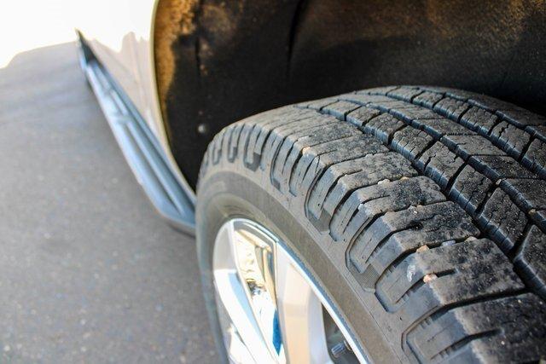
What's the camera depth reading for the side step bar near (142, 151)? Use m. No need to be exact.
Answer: 2.9
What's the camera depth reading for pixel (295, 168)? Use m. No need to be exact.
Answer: 1.6
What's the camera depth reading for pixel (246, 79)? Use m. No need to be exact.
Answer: 2.2
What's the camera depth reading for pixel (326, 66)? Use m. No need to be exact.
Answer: 2.2
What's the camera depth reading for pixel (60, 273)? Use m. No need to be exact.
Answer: 2.7
